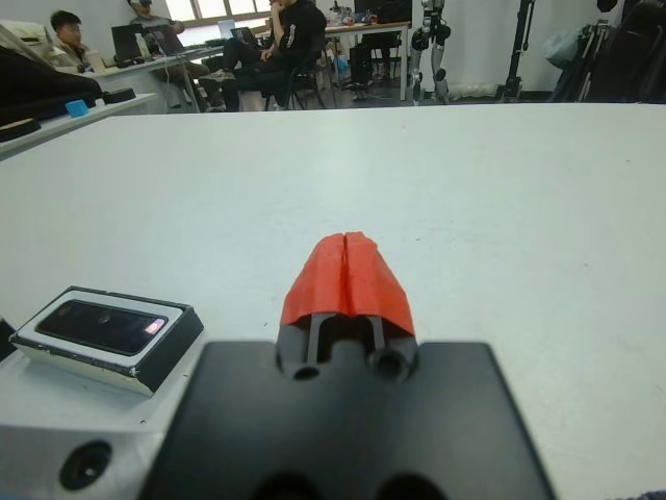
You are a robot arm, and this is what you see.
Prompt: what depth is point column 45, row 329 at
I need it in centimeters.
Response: 18.4 cm

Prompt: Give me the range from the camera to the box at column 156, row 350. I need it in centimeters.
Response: 16.7 cm

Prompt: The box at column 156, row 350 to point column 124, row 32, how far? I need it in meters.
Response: 3.653 m

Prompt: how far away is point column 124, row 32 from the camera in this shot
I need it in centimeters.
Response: 259.4 cm

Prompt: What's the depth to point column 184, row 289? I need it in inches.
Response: 9.2 in

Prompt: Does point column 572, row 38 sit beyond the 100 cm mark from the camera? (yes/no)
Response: yes

